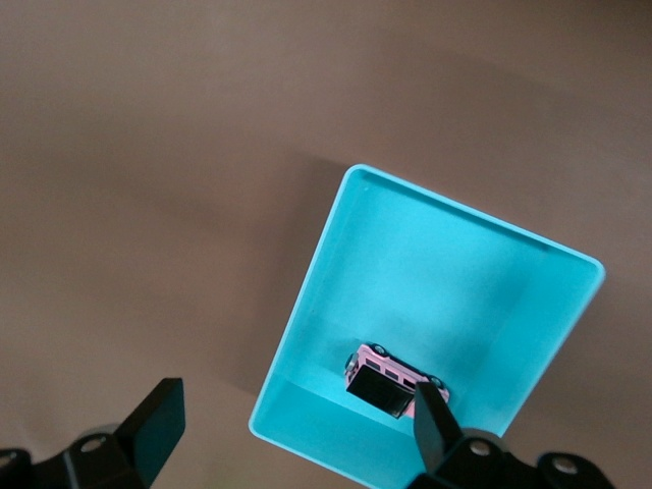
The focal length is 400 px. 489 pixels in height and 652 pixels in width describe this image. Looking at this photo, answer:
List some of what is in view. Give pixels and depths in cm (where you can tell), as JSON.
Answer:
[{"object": "pink jeep toy", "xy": [395, 384], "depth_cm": 44.6}, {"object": "turquoise bin", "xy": [307, 316]}]

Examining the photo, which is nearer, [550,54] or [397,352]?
[550,54]

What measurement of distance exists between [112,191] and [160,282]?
13.2 cm

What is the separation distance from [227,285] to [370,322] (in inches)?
7.39

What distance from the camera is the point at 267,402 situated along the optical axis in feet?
1.499

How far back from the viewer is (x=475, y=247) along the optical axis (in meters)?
0.442

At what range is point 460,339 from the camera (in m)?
0.473

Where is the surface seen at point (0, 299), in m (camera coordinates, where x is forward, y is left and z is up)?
(0.576, 0.483, -0.078)

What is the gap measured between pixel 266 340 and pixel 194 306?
4.22 inches

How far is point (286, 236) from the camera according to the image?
478 millimetres

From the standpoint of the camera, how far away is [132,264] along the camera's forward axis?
0.524m

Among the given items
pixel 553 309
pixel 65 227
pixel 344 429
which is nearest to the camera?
pixel 553 309

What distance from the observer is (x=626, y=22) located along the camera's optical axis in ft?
1.214

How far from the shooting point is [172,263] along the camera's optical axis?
513 mm

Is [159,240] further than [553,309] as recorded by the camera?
Yes

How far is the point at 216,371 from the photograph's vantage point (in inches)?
21.40

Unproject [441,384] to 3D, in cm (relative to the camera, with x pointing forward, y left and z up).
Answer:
(48.3, -13.9, -17.0)

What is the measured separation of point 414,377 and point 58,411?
553 millimetres
